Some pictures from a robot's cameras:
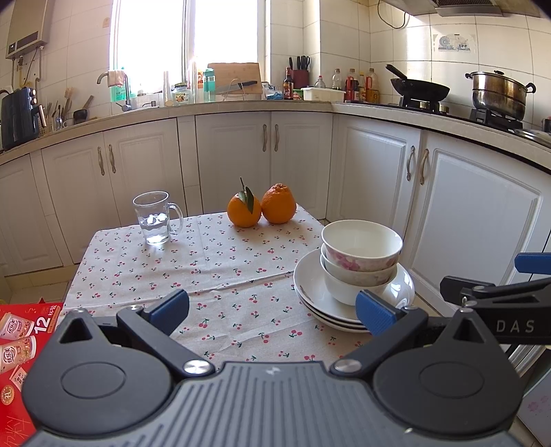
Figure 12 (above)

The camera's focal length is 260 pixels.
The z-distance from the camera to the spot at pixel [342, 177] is 54.7 inches.
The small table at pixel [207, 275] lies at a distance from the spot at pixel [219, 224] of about 7.8 inches.
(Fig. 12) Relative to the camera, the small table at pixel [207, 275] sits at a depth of 16.9 inches.
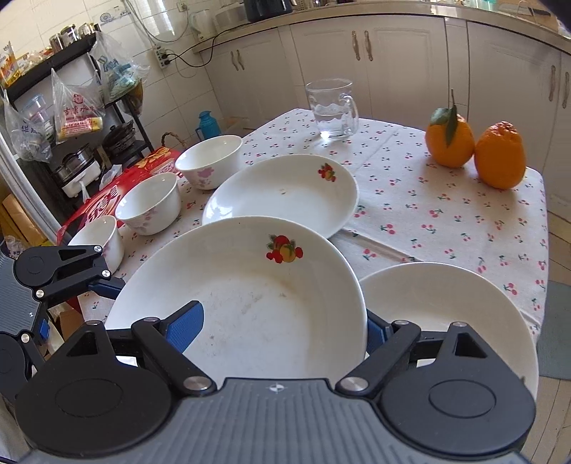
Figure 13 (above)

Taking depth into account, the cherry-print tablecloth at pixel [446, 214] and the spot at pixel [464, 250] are 2.2 inches apart.
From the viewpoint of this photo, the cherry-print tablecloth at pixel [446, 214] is 10.3 inches away.
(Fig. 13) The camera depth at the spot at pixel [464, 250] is 8.8 inches.
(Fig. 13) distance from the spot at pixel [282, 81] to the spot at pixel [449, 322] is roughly 58.7 inches
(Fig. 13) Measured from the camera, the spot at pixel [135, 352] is 3.2 inches away.
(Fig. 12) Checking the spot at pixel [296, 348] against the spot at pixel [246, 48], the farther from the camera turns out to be the spot at pixel [246, 48].
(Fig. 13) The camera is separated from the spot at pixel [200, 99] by 66.3 inches.
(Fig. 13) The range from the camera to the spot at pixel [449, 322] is 6.9 inches.
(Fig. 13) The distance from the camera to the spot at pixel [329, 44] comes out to 37.0 inches.
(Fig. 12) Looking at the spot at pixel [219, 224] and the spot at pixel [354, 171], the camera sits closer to the spot at pixel [219, 224].
